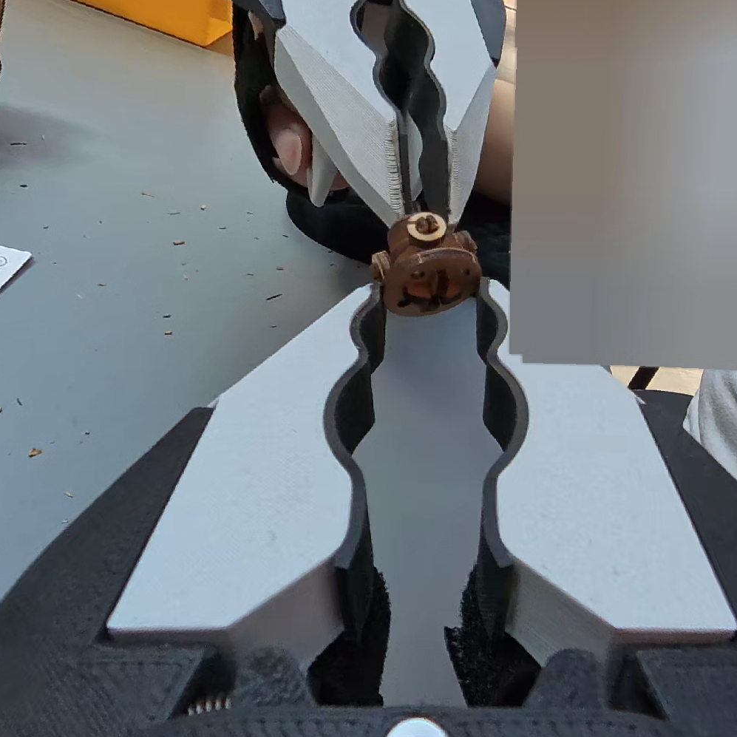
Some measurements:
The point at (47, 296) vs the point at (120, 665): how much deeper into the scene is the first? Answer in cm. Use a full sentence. The camera's distance to the point at (47, 296) is greater than its distance to the point at (120, 665) by 18.5cm.
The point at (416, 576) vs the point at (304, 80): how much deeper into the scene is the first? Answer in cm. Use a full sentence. The camera's distance to the point at (416, 576) is greater than its distance to the point at (304, 80) by 4.6cm.
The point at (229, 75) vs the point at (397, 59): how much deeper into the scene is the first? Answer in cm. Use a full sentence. The camera's distance to the point at (229, 75) is greater than its distance to the point at (397, 59) by 27.3cm.
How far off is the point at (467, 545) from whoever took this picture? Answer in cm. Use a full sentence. The point at (467, 545) lies at roughly 21.2cm from the camera.
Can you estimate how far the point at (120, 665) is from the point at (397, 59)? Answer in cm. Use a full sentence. A straight line from the point at (397, 59) to the point at (120, 665) would be 18.2cm long.
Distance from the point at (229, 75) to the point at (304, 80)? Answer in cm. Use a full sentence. A straight line from the point at (304, 80) to the point at (229, 75) would be 35.3cm long.
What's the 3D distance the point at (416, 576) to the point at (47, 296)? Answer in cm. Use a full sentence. Taking depth into account, the point at (416, 576) and the point at (47, 296) are 17.9cm apart.
